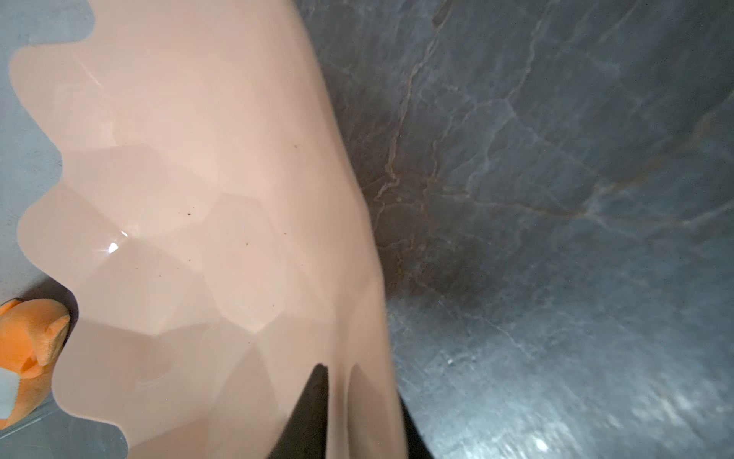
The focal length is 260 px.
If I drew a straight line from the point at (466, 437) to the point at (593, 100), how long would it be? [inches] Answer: Around 4.9 inches
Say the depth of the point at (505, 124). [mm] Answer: Around 90 millimeters
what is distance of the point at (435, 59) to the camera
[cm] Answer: Around 9.8 centimeters
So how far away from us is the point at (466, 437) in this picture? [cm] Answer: Around 10.9 centimeters
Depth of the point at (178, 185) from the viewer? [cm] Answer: Around 15.2 centimeters
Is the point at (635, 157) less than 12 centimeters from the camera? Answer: Yes
